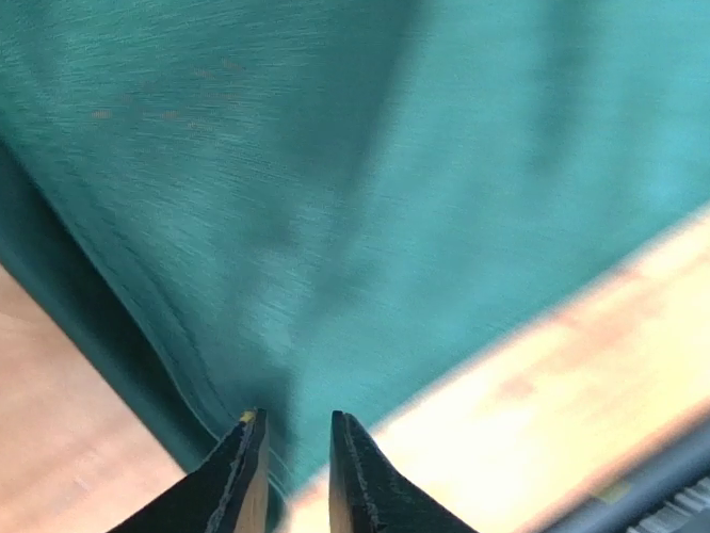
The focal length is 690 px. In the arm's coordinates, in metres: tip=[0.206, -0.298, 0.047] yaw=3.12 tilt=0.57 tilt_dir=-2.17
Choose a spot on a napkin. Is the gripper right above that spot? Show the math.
Napkin: pixel (251, 145)
Spot straight below the gripper: (256, 366)
Gap right in the image: about -0.001 m
Gap up in the image: about 0.055 m
Image right, in the arm's axes = (cos(yaw), sin(yaw)) = (cos(3.12), sin(3.12)) = (-1.000, 0.022)
Image up, in the arm's axes = (-sin(yaw), cos(yaw)) = (-0.022, -1.000)
Move = gap right * image right + gap up * image up = -0.001 * (-1.000, 0.022) + 0.055 * (-0.022, -1.000) = (0.000, -0.055) m
Target = tip + move = (0.206, -0.298) + (0.000, -0.055) = (0.206, -0.353) m
Distance to move = sqrt(0.000^2 + (-0.055)^2) = 0.055 m
Lined up (within 0.02 m)? 0.055 >= 0.02, so no
